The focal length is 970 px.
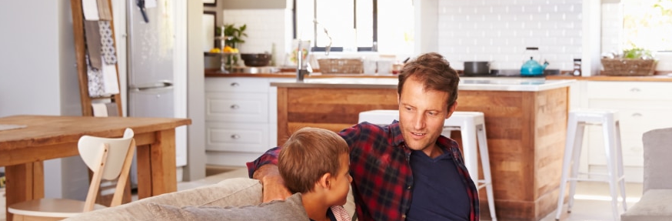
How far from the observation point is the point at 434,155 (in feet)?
8.15

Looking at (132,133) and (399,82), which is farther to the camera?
(132,133)

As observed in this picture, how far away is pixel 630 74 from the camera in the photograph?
722 centimetres

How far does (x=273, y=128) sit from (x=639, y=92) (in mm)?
2939

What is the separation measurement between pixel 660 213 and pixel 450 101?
3.80 feet

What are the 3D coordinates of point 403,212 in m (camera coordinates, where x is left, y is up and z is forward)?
(-0.16, -0.25, 2.36)

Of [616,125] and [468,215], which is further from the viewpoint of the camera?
[616,125]

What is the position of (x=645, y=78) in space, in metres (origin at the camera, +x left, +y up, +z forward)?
(-2.25, 0.24, 6.96)

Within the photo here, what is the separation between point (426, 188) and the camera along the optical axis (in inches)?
95.6

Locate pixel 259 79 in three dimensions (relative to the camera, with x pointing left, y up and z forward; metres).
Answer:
(0.62, 0.25, 8.04)

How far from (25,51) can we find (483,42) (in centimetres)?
389

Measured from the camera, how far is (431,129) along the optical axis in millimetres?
2353

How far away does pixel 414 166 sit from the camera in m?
2.44

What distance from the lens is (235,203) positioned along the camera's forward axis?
6.94 feet

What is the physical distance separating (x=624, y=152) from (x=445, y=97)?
5123mm

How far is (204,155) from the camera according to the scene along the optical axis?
7.63 metres

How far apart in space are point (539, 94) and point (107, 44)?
271cm

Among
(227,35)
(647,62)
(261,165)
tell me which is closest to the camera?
(261,165)

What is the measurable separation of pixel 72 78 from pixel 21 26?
0.42 meters

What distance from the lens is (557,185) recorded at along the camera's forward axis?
6067 mm

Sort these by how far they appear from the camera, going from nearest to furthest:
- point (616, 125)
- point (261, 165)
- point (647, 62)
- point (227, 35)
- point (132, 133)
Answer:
point (261, 165)
point (132, 133)
point (616, 125)
point (647, 62)
point (227, 35)

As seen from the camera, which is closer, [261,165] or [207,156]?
[261,165]

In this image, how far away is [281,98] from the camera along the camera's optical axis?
239 inches
